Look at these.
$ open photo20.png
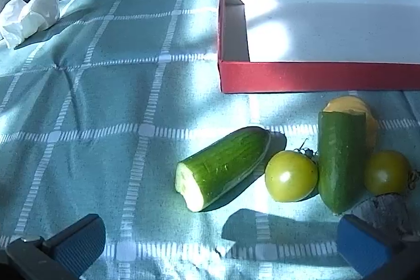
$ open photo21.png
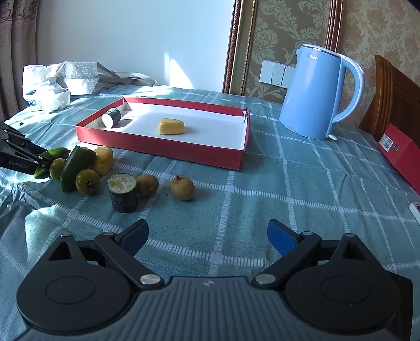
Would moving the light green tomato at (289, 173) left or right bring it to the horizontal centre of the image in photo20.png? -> left
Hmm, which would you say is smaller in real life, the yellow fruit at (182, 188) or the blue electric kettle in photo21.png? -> the yellow fruit
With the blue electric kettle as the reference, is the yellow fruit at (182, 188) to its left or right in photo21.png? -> left
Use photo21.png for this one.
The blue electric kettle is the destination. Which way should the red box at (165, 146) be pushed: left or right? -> right
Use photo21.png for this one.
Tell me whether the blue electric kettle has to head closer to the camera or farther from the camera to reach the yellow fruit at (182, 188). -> closer
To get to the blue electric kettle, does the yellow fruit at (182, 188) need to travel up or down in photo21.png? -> up
